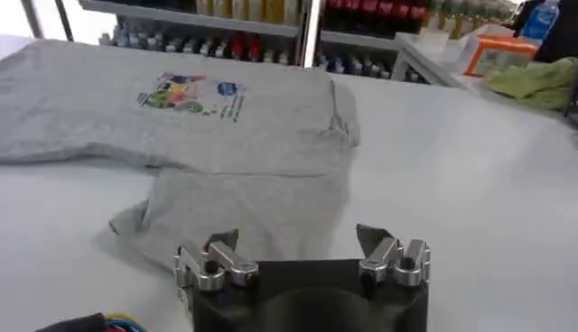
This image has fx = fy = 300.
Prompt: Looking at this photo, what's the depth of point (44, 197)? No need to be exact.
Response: 27 centimeters.

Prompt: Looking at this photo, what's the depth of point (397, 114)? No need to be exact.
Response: 52 centimeters.

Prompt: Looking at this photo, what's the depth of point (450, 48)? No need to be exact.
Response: 104 centimeters.

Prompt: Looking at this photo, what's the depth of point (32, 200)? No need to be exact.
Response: 26 centimeters.

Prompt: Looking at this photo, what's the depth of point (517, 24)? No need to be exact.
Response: 109 centimeters.

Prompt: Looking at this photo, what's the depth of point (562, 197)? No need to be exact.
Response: 38 centimeters.

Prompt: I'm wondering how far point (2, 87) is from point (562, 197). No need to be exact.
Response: 76 centimeters.

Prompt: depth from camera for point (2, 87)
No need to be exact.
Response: 41 centimeters.

